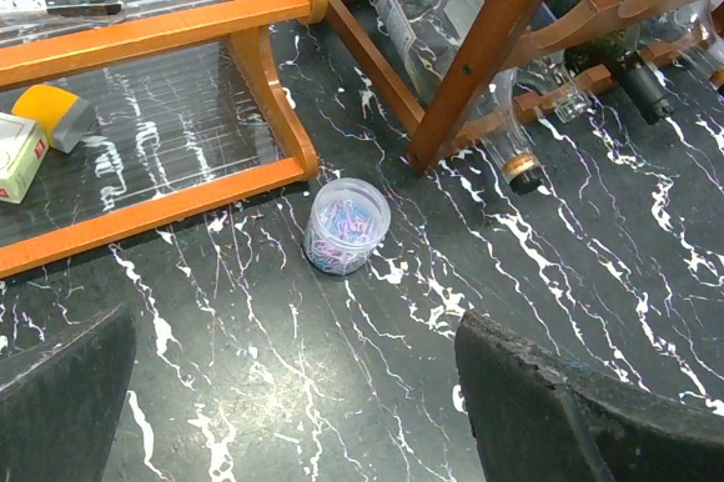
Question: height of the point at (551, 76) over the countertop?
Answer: 1.6 in

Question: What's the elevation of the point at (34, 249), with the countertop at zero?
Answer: 0.8 in

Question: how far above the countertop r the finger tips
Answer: 10.0 in

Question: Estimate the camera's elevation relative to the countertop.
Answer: 15.6 in

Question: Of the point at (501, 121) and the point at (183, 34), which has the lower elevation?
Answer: The point at (501, 121)

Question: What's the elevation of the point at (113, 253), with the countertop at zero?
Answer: 0.0 in

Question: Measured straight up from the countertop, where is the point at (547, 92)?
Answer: 1.3 in

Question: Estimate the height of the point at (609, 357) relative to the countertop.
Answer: 0.0 in

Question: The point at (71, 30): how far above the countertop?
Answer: 6.2 in

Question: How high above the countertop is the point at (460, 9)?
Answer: 2.4 in

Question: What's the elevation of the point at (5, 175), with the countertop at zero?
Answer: 2.0 in

